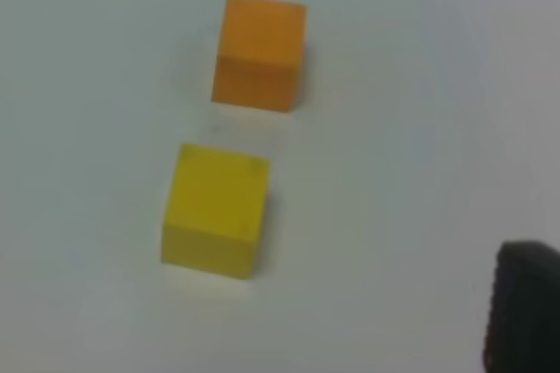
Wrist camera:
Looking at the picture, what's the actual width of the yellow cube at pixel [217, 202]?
3.9 centimeters
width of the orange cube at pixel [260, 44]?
Maybe 4.0 centimeters.
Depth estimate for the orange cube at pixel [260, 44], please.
Maybe 41.8 centimeters.
